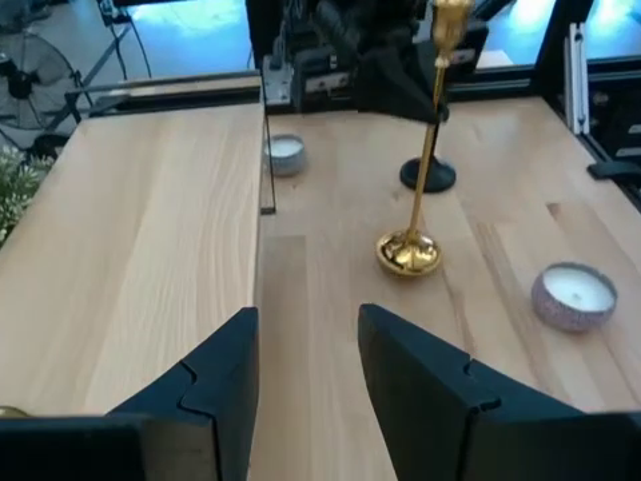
A pointer held at the gold cup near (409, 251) should indicate the white candle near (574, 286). Which way in the image does it aim horizontally, right or left? Answer: right
Suppose a camera move to centre the white candle is too small. Which side of centre will the white candle still be on, left or right? Answer: right
